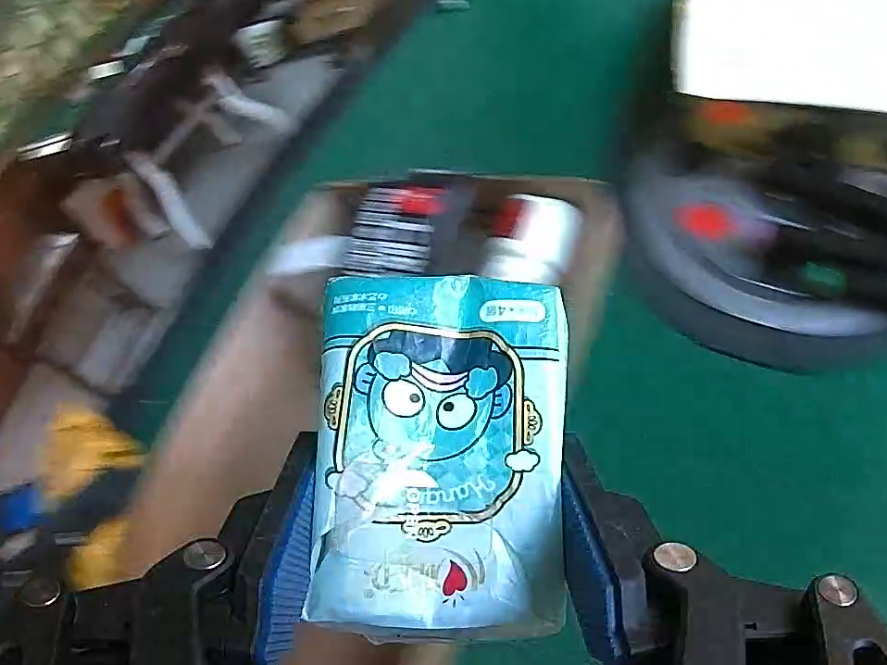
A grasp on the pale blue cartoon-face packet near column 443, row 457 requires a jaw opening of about 4.8cm.
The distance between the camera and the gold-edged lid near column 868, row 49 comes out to 26.3cm.
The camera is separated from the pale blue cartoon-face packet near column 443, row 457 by 10.5cm.
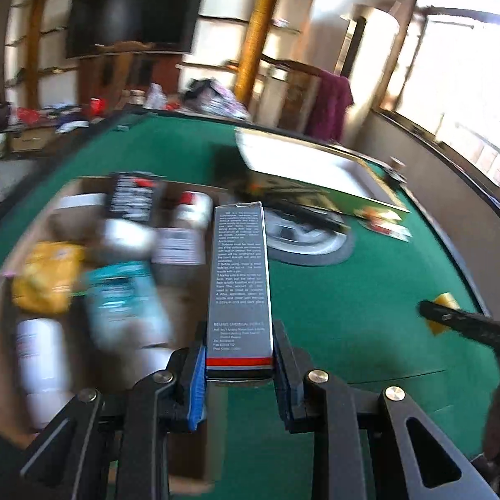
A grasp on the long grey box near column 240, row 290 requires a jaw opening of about 2.7cm.
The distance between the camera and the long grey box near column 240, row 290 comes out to 11.6cm.
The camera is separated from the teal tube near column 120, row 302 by 19.2cm.
